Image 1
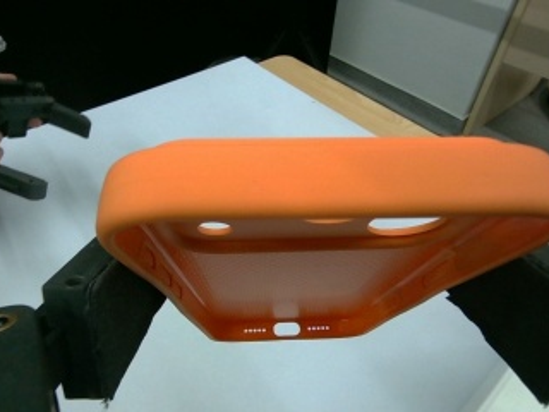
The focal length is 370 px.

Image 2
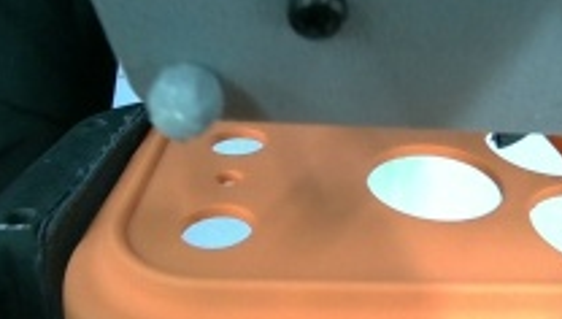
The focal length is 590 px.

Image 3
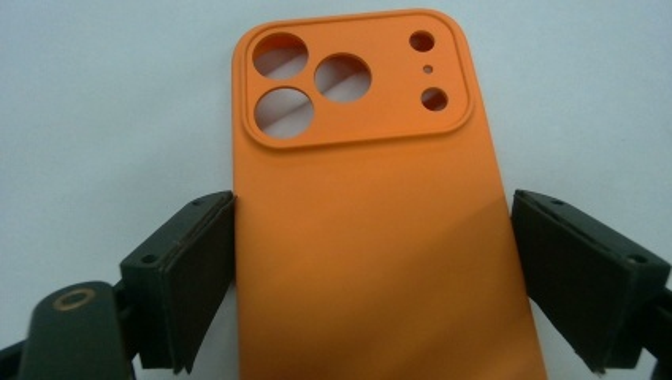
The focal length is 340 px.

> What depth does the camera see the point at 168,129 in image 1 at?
20.8 in
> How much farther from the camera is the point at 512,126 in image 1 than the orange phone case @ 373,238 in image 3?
57.5 in
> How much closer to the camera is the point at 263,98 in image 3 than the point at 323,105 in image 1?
18.3 in
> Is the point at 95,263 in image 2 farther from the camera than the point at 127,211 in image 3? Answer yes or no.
no
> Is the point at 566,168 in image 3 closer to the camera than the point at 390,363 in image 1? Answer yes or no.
yes
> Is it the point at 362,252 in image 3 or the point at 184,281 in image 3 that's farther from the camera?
the point at 362,252 in image 3
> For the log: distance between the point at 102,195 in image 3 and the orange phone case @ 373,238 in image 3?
3.3 in
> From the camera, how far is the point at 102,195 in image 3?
4.2 in
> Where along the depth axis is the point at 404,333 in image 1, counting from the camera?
12.5 in
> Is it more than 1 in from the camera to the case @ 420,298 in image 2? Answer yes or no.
yes
